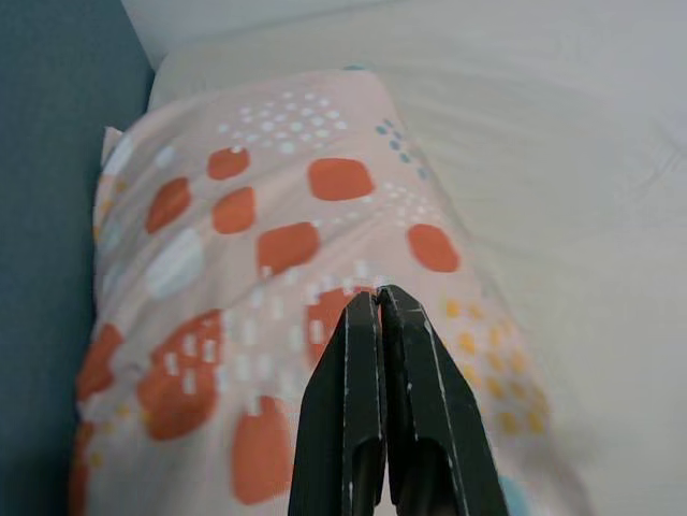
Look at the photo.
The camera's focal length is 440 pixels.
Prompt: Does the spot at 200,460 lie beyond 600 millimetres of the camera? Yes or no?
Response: no

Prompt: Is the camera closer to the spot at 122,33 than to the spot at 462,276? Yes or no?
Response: no

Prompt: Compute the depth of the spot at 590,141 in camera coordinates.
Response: approx. 571 millimetres

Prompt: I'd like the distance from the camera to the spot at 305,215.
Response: approx. 363 millimetres

